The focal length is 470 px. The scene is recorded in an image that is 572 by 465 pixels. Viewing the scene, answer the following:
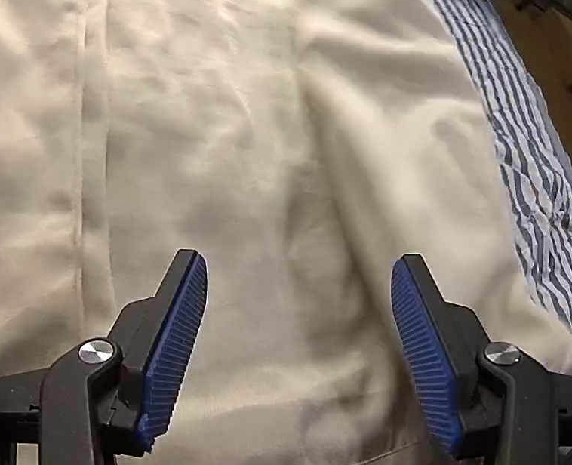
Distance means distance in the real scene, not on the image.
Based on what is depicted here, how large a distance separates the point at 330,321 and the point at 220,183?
96 mm

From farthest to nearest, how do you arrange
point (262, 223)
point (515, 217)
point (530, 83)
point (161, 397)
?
point (530, 83), point (515, 217), point (262, 223), point (161, 397)

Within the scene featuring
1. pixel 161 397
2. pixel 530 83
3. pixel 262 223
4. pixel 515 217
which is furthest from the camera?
pixel 530 83

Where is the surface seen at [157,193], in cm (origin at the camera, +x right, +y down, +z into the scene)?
(-6.5, -1.8, 22.6)

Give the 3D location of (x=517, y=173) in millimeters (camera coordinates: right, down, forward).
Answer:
(229, -51, 418)

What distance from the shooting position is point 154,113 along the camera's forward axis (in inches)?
9.37

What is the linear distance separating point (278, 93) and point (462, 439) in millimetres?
253

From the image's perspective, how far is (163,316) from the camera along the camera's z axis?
97 millimetres

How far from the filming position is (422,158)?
29.5cm

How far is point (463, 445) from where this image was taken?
7.4 cm

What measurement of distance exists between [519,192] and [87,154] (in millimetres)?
378

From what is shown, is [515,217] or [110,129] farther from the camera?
[515,217]

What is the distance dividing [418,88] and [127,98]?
215 millimetres

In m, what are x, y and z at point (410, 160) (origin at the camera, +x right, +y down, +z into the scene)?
(0.081, -0.046, 0.291)

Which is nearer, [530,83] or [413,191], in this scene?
[413,191]

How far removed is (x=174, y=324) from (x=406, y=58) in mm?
308

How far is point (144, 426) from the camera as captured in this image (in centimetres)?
7.5

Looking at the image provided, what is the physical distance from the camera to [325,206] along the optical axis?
0.277 m

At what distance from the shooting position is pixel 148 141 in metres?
0.232

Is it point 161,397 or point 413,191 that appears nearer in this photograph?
point 161,397

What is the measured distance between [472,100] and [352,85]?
0.378ft

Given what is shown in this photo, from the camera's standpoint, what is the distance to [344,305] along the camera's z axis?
260mm

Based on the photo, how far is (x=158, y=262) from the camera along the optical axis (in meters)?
0.216
